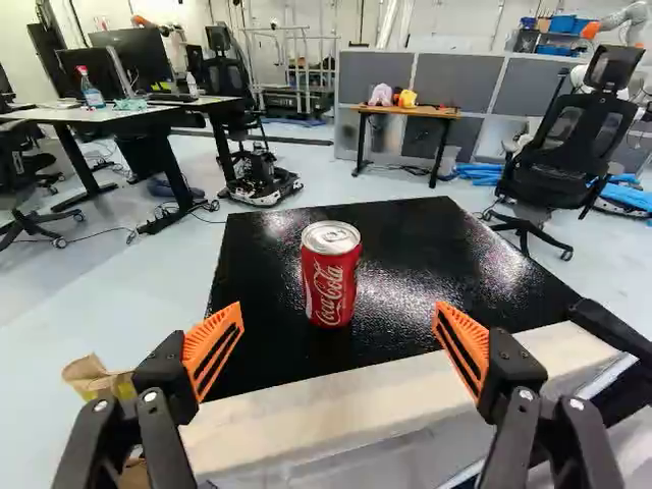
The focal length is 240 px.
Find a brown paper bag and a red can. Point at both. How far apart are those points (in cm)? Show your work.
Brown paper bag: pixel (87, 374), depth ~ 71.6 cm
Red can: pixel (331, 245), depth ~ 21.5 cm
Difference across the image ~ 84.0 cm
Depth difference = 71.6 - 21.5 = 50.1 cm
Distance = sqrt(difference across the image**2 + depth difference**2) = sqrt(84.0**2 + 50.1**2) = 97.8 cm
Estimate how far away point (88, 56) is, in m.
1.417
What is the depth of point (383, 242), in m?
0.400
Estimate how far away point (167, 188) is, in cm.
234.5
